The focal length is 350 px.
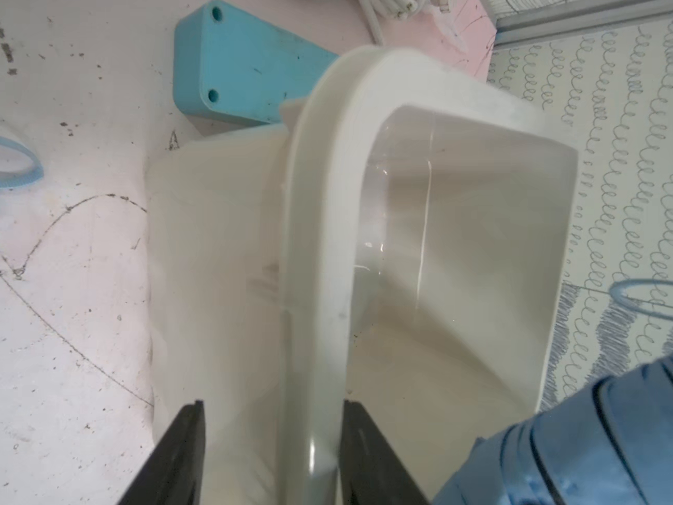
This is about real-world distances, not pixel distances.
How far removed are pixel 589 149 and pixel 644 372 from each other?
1.589 feet

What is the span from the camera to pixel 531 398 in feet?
1.00

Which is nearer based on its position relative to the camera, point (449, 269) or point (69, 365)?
point (69, 365)

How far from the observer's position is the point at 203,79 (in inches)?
6.15

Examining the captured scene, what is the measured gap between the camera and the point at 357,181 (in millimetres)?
74

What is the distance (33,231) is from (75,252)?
2.0 centimetres

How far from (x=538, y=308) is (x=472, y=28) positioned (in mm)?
345

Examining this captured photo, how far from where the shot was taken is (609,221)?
51.5cm

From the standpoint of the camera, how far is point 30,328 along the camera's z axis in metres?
0.14

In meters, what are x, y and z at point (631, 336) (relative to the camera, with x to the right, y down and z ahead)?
(0.342, 0.090, 0.497)

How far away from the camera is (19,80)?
120 millimetres

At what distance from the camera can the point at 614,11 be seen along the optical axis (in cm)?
50.2

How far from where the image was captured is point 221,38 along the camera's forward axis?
159 millimetres

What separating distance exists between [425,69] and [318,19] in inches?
7.86

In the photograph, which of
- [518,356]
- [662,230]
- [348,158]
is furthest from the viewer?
[662,230]

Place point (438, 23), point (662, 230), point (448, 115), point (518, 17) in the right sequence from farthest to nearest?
point (518, 17)
point (662, 230)
point (438, 23)
point (448, 115)

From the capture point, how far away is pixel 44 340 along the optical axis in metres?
0.15

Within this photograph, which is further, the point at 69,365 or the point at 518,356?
the point at 518,356

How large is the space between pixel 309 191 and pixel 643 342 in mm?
560

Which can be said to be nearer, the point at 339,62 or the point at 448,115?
the point at 339,62

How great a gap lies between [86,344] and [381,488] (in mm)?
164

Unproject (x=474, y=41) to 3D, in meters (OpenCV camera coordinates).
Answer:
(0.170, -0.253, 0.468)

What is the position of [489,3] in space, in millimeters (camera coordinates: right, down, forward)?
(215, -338, 531)
